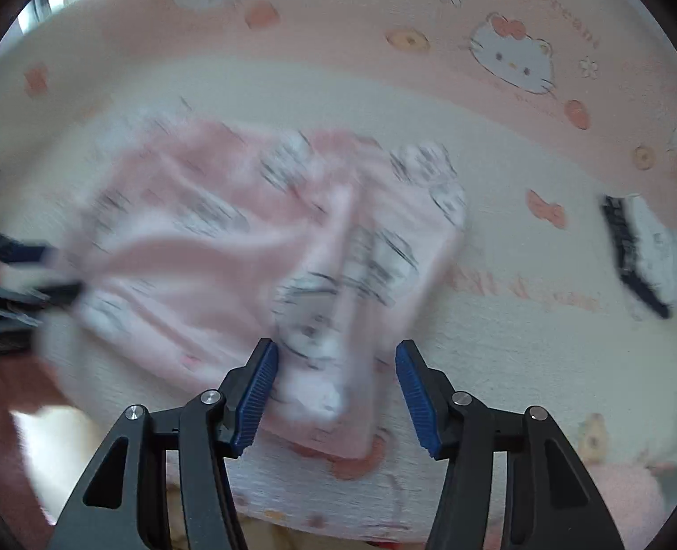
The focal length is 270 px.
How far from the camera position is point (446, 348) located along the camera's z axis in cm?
19.6

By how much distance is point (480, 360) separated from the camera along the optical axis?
0.629 feet

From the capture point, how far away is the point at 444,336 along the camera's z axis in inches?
7.88

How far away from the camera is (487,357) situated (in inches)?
7.60

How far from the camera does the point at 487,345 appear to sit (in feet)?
0.647
